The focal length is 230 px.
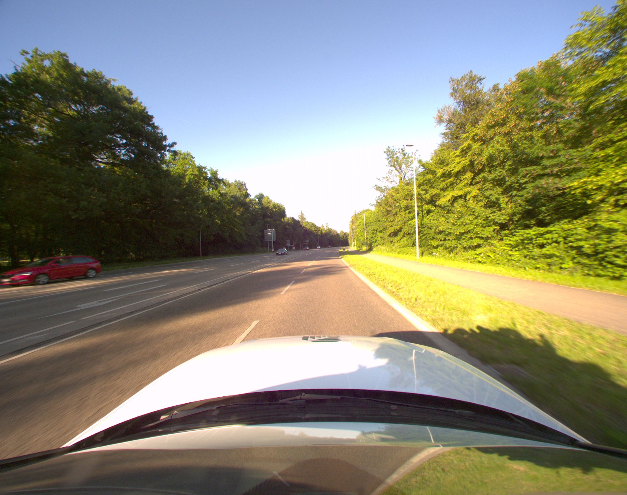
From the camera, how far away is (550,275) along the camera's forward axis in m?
8.70

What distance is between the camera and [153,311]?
5939 mm

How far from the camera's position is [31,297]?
8.53m

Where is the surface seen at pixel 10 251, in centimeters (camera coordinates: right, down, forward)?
(-3443, 65, 2624)

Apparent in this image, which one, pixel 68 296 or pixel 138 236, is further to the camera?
pixel 138 236

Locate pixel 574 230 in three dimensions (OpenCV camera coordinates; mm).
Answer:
(9097, -542, 8328)

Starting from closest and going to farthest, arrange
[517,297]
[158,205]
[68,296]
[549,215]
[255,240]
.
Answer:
1. [517,297]
2. [68,296]
3. [549,215]
4. [158,205]
5. [255,240]

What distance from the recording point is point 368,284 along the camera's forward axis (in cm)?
963

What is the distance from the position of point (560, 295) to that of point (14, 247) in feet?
151

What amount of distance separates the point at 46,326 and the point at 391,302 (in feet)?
25.8

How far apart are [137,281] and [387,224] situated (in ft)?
96.4

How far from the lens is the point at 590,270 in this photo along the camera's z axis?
7.87 m

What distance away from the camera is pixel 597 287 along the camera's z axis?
21.9 ft

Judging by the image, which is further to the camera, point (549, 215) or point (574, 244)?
point (549, 215)

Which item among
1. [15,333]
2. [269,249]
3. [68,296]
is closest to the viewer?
[15,333]

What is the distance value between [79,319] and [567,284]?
1349cm

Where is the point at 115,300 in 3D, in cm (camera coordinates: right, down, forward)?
(-637, 168, 739)

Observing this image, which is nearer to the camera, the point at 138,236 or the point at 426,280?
the point at 426,280

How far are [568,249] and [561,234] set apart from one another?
1102 millimetres

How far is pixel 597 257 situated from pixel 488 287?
3435mm

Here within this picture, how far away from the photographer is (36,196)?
1481 centimetres

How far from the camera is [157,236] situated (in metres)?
31.6

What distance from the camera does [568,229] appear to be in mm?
9933
